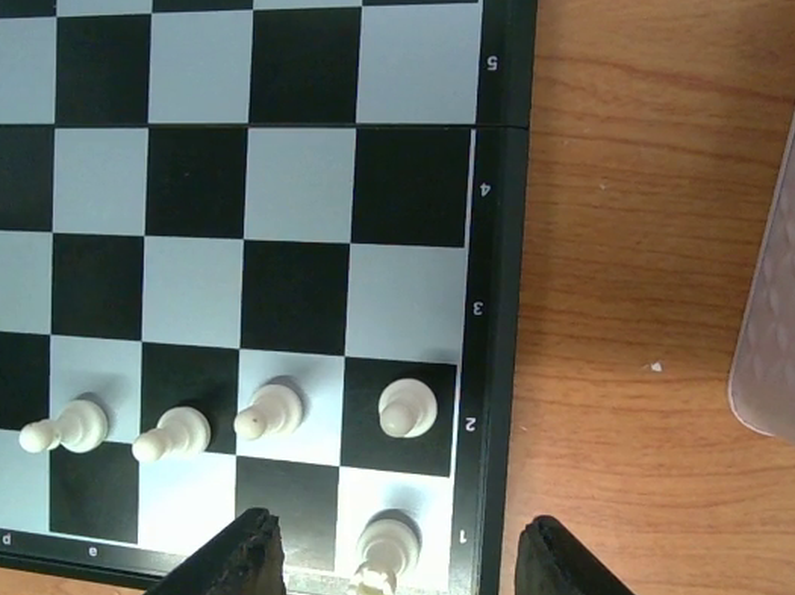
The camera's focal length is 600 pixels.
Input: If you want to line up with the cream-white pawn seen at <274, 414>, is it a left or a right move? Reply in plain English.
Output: Relative to my fingers, the cream-white pawn seen at <274, 414> is on my left.
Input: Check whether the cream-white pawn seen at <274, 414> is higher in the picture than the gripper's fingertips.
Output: Yes.
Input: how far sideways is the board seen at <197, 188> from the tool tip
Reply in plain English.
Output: The left/right gap between the gripper fingers and the board seen at <197, 188> measures 62 mm left.
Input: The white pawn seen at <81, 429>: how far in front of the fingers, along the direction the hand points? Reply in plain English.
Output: To be level with the white pawn seen at <81, 429>, the gripper must still advance 71 mm.
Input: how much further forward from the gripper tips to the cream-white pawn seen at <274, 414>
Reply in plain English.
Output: Looking down the gripper's axis, the fingertips are behind the cream-white pawn seen at <274, 414> by 62 mm.
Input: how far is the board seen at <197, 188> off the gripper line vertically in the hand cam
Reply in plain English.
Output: In end-effector coordinates, the vertical delta from the gripper's pointing axis to the board seen at <197, 188> is 31 mm up.
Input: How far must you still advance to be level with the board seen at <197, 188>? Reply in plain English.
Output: The forward distance from the fingertips along the gripper's pointing direction to the board seen at <197, 188> is 103 mm.
